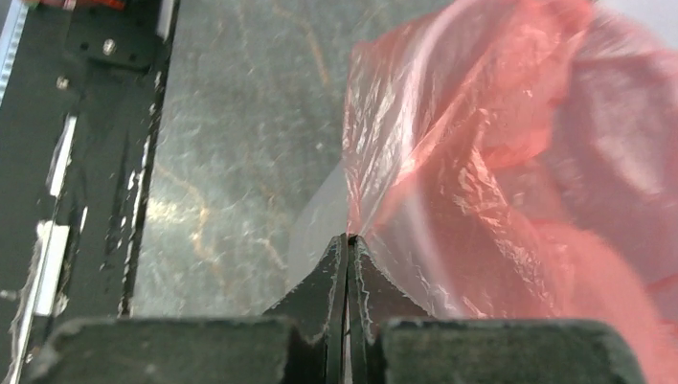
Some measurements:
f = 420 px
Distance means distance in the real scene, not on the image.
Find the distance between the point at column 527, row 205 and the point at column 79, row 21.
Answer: 41.7 cm
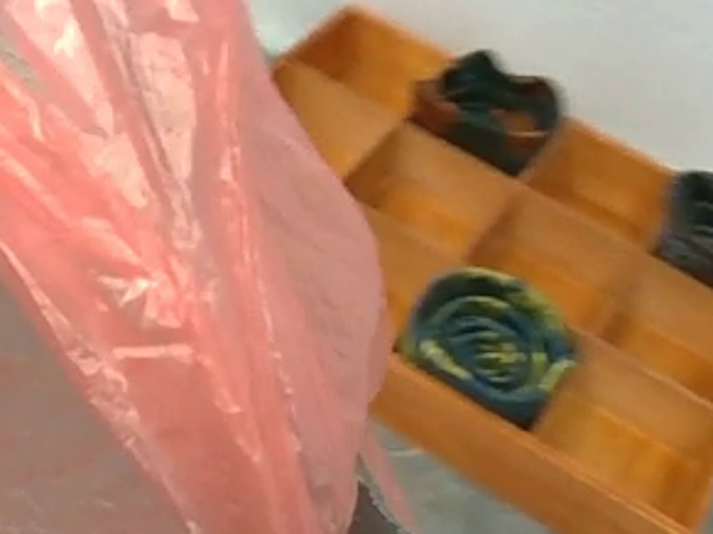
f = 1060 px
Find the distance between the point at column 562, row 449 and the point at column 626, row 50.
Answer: 28.7 cm
